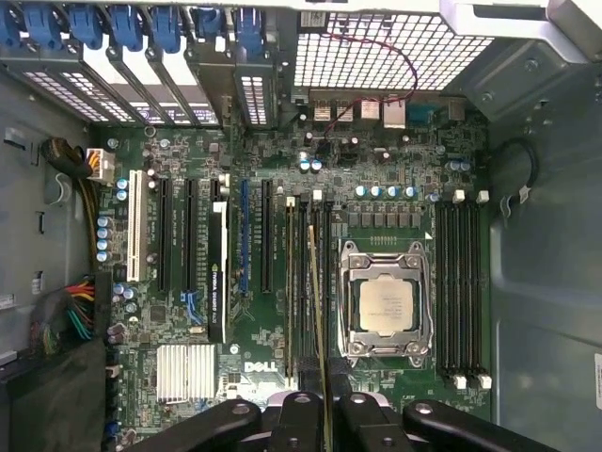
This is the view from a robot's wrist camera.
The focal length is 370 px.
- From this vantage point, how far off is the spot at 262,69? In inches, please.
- roughly 8.0 inches
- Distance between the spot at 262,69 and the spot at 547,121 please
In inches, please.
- roughly 7.5 inches
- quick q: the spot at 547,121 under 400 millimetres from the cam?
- yes
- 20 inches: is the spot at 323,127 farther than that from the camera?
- no
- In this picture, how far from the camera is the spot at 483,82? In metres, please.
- roughly 0.244 metres
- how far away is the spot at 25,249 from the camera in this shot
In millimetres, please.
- roughly 224 millimetres
